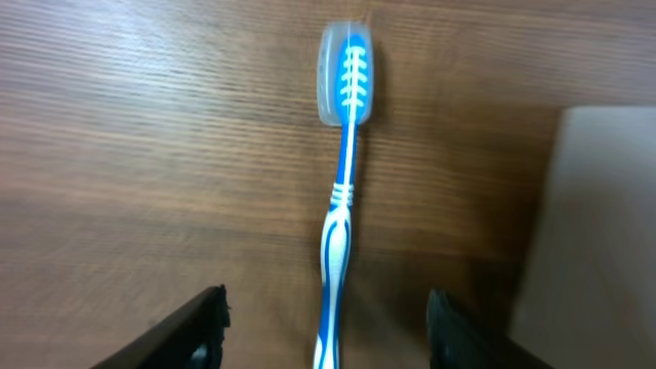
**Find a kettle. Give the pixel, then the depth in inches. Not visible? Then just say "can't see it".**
can't see it

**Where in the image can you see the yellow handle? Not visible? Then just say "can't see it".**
can't see it

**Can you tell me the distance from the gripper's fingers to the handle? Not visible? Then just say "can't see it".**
1.9 in

